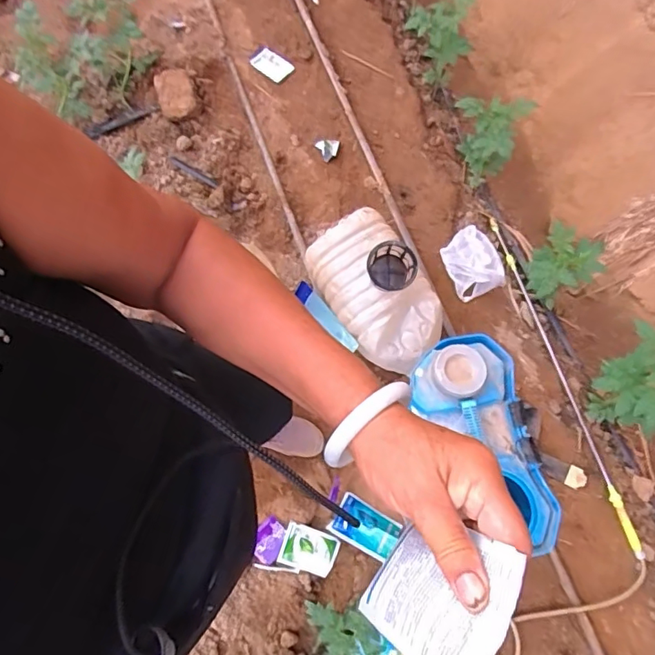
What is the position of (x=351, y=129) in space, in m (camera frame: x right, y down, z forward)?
(0.075, -0.616, 1.592)

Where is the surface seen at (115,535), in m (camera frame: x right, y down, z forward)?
(-0.153, 0.150, 0.368)

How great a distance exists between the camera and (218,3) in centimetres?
174.4

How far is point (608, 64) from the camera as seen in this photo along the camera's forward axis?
1.379 metres

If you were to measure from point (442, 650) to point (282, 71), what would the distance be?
174.4 centimetres

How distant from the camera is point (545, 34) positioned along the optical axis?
59.05 inches

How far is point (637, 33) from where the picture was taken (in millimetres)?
1333

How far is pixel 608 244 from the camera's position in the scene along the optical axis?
4.513 ft

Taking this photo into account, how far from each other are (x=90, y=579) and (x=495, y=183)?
1.491 m

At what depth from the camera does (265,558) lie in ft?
3.903

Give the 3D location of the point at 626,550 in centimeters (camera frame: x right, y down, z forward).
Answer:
(70.6, 52.5, 120.4)

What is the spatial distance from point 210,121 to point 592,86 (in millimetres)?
1114

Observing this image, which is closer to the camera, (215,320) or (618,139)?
(215,320)

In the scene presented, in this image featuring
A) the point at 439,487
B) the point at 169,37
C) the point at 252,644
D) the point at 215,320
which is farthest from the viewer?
the point at 169,37

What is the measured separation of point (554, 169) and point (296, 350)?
1403 mm

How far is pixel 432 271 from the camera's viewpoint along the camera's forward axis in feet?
4.815

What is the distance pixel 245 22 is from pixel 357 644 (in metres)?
1.834

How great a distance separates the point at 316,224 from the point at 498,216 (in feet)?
1.807

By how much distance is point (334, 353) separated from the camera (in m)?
0.352

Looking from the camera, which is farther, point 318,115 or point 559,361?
point 318,115

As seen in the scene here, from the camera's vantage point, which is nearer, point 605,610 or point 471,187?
point 605,610

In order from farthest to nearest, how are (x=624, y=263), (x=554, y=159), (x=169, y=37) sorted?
(x=169, y=37) > (x=554, y=159) > (x=624, y=263)

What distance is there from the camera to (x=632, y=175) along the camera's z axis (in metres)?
1.336
